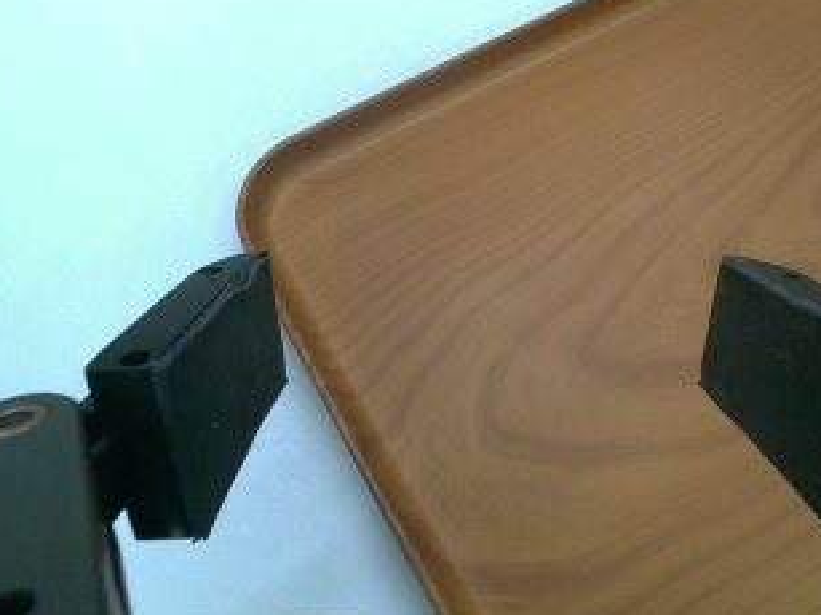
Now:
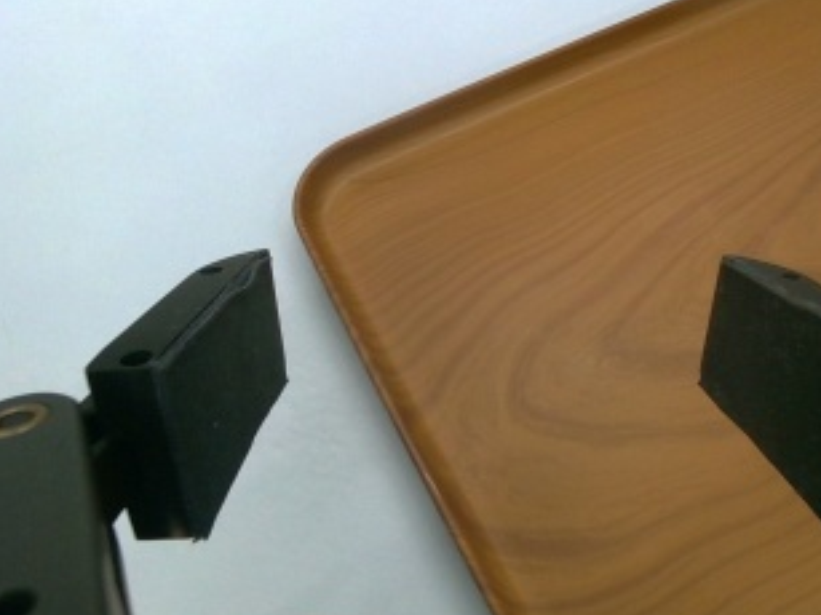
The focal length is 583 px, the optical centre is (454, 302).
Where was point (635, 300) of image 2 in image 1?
[610, 304]
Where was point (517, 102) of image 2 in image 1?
[478, 88]
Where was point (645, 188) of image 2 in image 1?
[618, 179]
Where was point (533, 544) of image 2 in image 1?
[508, 580]
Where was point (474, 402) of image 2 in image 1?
[440, 425]
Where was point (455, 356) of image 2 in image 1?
[419, 375]
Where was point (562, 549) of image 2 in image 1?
[540, 584]
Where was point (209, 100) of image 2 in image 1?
[143, 97]
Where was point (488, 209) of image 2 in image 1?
[449, 209]
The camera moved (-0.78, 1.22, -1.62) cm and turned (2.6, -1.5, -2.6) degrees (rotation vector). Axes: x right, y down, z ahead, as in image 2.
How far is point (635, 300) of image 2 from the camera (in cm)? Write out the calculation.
Match in image 1: (610, 304)
Lens distortion: small
Without the rotation = (610, 304) rotated by (-2.6, 1.5, 2.6) degrees = (626, 338)
Parallax in y = 338 − 300 = 38 px
Pixels from centre = 338 − 302 = 36 px
Depth = (focal length × move down − pixels from centre × move ahead) / parallax = (583 × 1.22 − 36 × (-1.62)) / 38 = (711.26 − (-58.32)) / 38 = 769.58 / 38 = 20.3 cm
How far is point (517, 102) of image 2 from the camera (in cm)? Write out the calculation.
Match in image 1: (478, 88)
Lens distortion: small
Without the rotation = (478, 88) rotated by (-2.6, 1.5, 2.6) degrees = (502, 119)
Parallax in y = 119 − 102 = 17 px
Pixels from centre = 119 − 302 = -183 px
Depth = (focal length × move down − pixels from centre × move ahead) / parallax = (583 × 1.22 − (-183) × (-1.62)) / 17 = (711.26 − 296.46) / 17 = 414.8 / 17 = 24.4 cm
